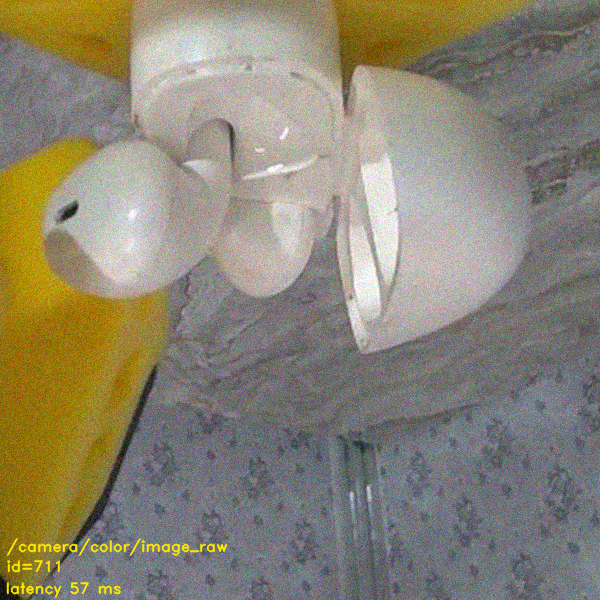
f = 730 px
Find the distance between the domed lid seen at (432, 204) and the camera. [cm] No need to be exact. About 6 cm
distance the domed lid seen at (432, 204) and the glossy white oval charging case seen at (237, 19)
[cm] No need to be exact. About 2 cm
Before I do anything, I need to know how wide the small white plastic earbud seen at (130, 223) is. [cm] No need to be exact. About 2 cm
